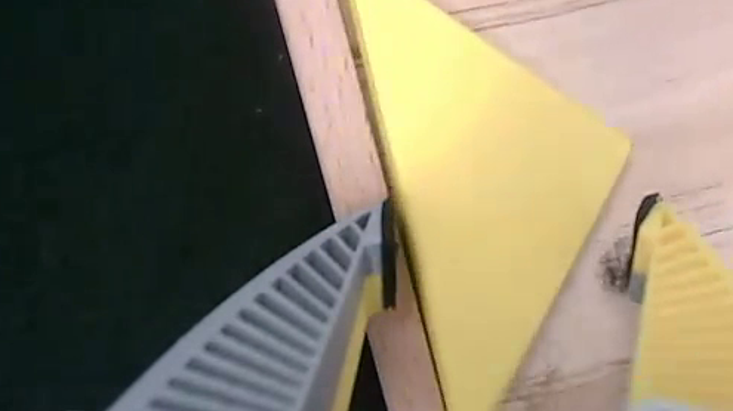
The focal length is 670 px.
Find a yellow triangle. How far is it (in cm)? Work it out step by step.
Pixel: (504, 167)
Edges: (397, 204), (628, 146)
Size in the image = √((628 − 397)² + (204 − 146)²) = 238 px
Physical size ≈ 4.9 cm
Distance = focal length × physical size ÷ size in the image = 670 × 4.9 ÷ 238 = 13.8 cm
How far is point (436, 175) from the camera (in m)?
0.130
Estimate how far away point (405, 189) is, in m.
0.128
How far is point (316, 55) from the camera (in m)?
0.125
